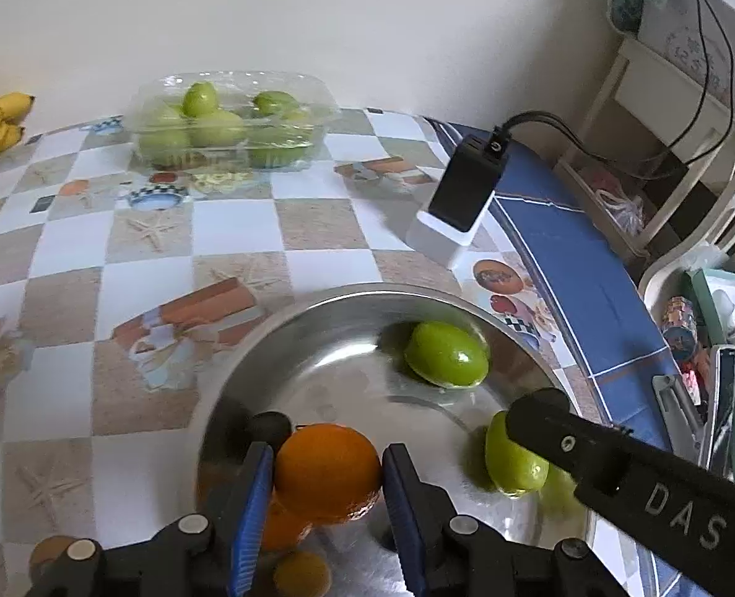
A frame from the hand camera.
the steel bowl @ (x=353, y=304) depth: 223 mm.
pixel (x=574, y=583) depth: 50 mm.
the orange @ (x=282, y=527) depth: 137 mm.
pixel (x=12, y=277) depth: 193 mm.
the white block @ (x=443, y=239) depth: 294 mm.
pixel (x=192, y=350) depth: 206 mm.
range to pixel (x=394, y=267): 294 mm.
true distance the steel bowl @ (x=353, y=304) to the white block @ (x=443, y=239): 110 mm.
